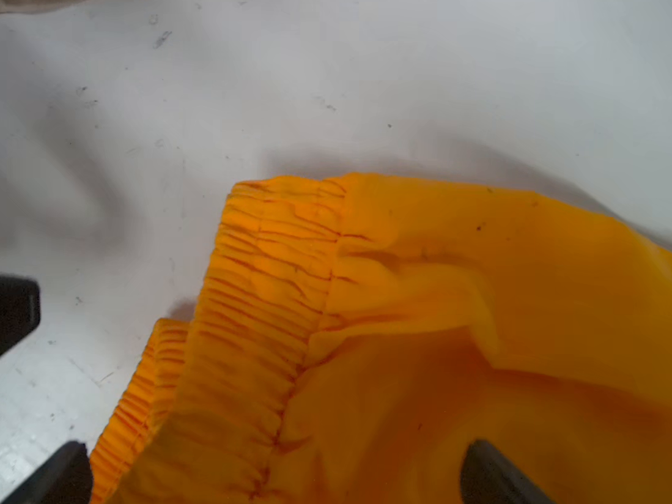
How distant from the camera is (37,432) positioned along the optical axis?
0.504 ft

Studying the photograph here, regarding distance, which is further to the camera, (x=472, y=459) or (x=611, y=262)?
(x=611, y=262)

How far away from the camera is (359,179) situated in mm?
164

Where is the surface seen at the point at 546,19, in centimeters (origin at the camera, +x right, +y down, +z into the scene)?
(11.2, -11.9, 23.6)

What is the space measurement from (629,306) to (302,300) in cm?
13.2

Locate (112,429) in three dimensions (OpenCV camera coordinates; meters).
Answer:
(-0.088, 0.065, 0.155)

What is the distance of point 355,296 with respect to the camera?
6.35 inches

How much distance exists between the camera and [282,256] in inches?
6.09

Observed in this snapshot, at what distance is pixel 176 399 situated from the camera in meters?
0.133

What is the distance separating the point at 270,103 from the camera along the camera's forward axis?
193 millimetres

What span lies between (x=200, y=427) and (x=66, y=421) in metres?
0.070

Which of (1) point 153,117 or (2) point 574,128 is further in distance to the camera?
(2) point 574,128

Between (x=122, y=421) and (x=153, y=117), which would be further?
(x=153, y=117)

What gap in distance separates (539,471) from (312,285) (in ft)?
0.354

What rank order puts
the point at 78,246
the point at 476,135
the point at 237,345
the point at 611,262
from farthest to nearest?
1. the point at 476,135
2. the point at 611,262
3. the point at 78,246
4. the point at 237,345

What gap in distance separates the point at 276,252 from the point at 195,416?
6.0 cm

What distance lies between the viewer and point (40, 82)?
0.169 meters

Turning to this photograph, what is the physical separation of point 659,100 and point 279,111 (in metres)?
0.206

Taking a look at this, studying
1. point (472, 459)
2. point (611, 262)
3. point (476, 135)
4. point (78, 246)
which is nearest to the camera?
point (472, 459)

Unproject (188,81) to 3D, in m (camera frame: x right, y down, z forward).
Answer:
(-0.071, -0.077, 0.185)

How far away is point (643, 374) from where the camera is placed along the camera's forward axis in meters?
0.185

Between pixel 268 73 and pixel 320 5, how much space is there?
46mm

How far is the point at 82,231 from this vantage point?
166mm
